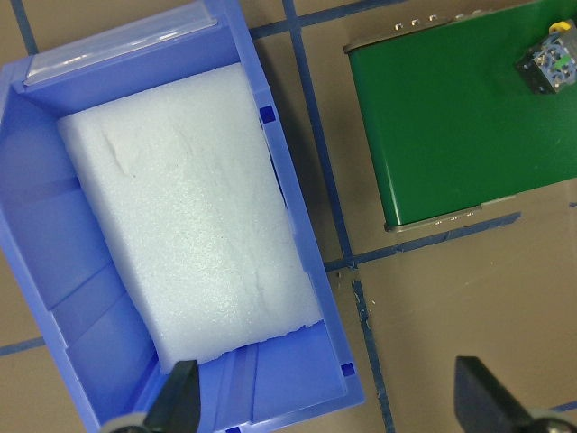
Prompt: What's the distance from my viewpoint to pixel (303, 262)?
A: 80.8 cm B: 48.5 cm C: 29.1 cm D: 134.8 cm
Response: C

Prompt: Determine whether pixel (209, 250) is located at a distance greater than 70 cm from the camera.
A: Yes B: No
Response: B

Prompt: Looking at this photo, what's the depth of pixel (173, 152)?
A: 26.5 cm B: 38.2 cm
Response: B

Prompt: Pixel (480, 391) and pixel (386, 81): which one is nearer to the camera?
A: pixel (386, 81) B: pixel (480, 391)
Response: B

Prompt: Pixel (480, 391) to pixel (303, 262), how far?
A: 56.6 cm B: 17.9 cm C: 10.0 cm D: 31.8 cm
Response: B

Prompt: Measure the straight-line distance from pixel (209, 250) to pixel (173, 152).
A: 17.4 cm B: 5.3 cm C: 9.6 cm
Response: C

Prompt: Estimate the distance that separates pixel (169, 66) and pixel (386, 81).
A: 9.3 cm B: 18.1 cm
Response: B

